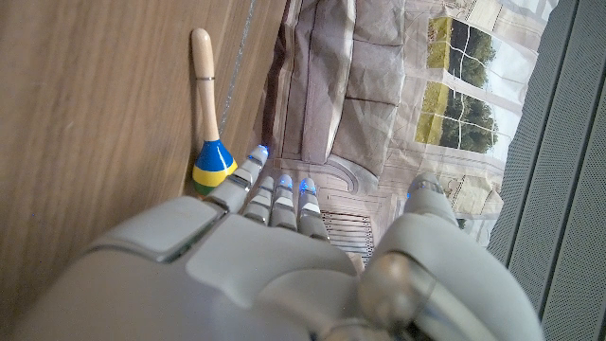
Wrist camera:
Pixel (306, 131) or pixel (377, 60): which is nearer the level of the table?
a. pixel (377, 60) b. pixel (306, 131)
b.
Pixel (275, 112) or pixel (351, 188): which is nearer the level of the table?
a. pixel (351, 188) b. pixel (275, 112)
b.
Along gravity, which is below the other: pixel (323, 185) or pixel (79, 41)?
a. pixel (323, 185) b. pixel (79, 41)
b.
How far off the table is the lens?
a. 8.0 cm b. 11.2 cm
b.
